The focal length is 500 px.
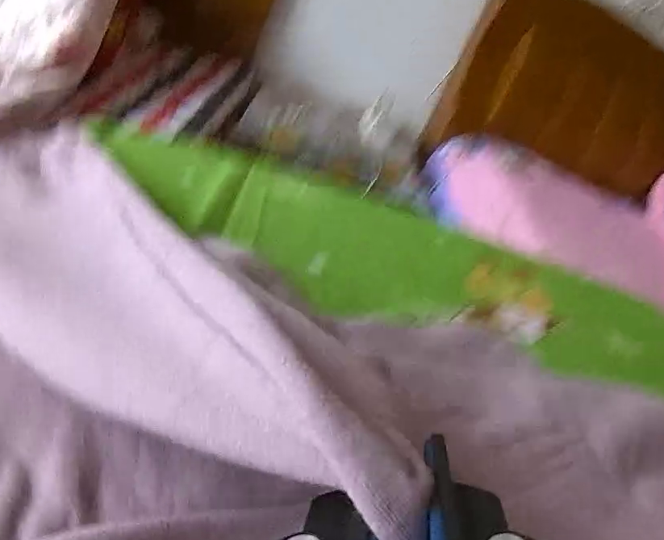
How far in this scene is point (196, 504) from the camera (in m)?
0.186

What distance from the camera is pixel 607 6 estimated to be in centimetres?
128.4

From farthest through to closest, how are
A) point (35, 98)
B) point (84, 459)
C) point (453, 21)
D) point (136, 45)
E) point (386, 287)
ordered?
1. point (453, 21)
2. point (136, 45)
3. point (35, 98)
4. point (386, 287)
5. point (84, 459)

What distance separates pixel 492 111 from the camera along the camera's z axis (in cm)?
142.8

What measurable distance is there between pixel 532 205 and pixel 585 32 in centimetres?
75.2

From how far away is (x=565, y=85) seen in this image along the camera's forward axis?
1376 mm

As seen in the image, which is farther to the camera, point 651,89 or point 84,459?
point 651,89

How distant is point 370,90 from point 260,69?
1.180 ft

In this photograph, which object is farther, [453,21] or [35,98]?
[453,21]

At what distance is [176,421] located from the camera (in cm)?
16.2

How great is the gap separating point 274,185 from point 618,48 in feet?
4.744

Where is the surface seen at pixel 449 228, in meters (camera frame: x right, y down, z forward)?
(0.130, -0.047, 0.545)

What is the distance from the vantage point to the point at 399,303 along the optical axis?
15.37 inches

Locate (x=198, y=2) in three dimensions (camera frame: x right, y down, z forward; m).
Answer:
(-0.425, -0.811, 1.316)

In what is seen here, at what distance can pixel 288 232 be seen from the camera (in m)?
0.422

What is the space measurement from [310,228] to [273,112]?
36.69 inches

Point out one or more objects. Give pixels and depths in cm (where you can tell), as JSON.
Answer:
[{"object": "flowered quilt", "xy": [14, 16]}, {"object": "green sheet", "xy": [377, 250], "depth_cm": 44.7}, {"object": "pants", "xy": [104, 364]}]

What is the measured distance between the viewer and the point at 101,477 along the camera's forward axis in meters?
0.186
